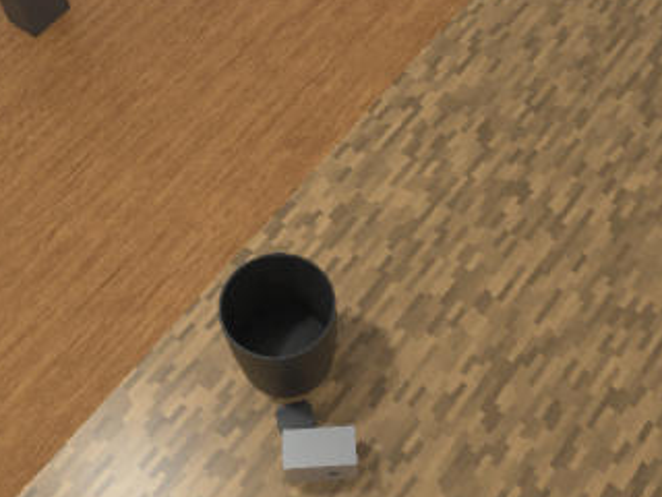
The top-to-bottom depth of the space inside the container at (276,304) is 12 cm.
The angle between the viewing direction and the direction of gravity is 30 degrees.
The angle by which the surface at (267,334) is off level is 0 degrees.
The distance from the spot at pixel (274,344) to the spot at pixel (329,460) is 16 cm.
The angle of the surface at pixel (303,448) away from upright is 90 degrees.
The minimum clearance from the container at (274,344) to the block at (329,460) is 5 cm.
